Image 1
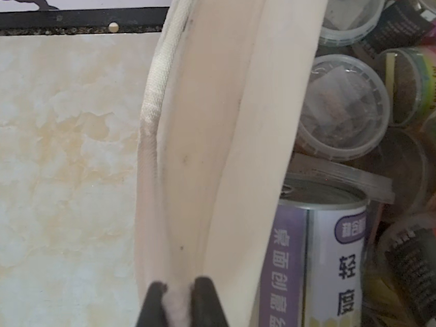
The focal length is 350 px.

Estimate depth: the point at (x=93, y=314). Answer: about 33.6 centimetres
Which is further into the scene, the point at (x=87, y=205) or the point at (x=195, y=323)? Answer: the point at (x=87, y=205)
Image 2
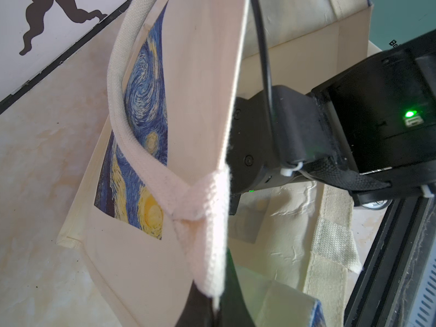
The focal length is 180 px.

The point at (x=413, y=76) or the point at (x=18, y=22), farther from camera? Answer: the point at (x=18, y=22)
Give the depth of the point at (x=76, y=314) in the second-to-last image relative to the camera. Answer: about 33.5 centimetres
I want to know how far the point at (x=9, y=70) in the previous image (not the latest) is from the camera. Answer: about 35.8 centimetres
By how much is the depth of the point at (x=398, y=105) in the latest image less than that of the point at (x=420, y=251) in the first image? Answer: 13.2 centimetres
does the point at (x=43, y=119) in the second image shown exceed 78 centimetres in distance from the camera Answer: no
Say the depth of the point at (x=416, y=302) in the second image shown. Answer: about 33.4 centimetres
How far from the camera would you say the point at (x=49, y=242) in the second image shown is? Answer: about 29.7 centimetres
